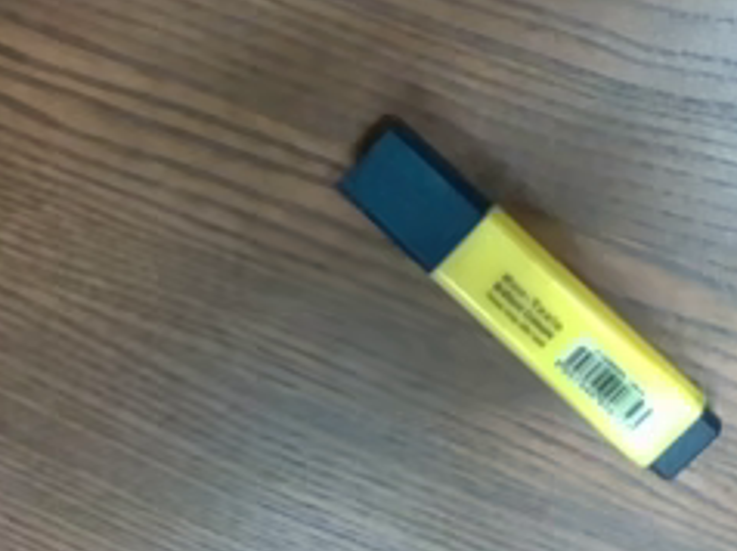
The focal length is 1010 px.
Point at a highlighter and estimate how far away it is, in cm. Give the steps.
Pixel: (645, 407)
Opposite edges: (363, 148), (696, 454)
Apparent span = √((696 − 363)² + (454 − 148)²) = 452 px
True span ≈ 11.5 cm
Distance from the camera = focal length × true span / apparent span = 1010 × 11.5 / 452 = 25.7 cm
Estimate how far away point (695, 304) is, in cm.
26.5
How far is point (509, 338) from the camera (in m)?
0.254
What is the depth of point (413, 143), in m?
0.253
